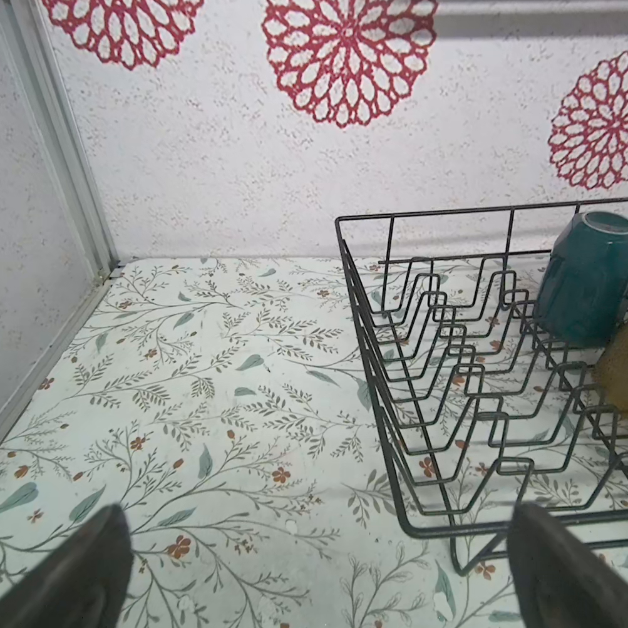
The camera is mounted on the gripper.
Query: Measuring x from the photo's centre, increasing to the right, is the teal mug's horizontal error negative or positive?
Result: positive
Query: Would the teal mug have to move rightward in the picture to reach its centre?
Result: no
